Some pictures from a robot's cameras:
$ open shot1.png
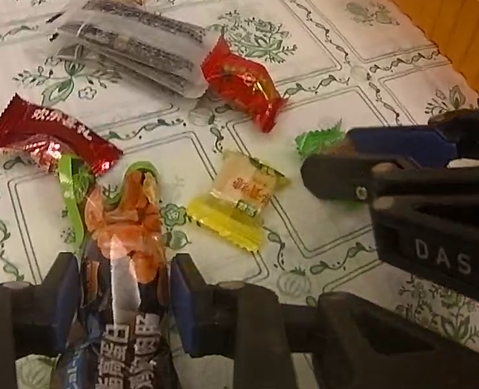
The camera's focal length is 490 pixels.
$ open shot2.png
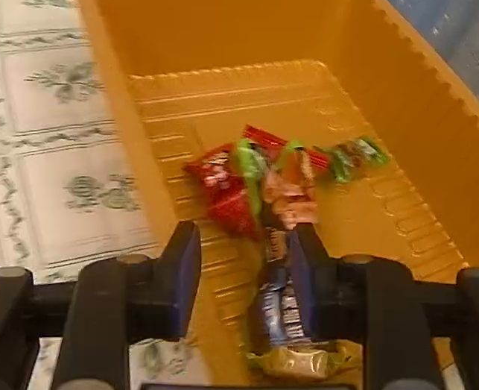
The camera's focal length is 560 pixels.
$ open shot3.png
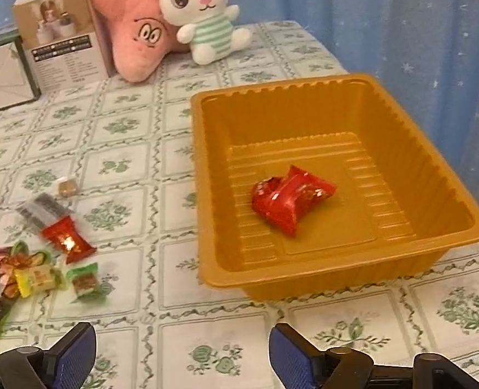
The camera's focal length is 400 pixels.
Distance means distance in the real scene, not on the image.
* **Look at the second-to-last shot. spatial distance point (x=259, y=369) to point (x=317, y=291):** 6 in
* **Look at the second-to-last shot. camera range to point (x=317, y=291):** 4 in
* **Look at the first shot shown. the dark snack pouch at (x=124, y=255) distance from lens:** 6 in
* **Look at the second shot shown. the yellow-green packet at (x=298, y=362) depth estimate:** 9 in
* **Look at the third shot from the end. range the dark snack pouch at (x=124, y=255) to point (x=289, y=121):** 5 in
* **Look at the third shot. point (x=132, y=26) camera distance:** 25 in
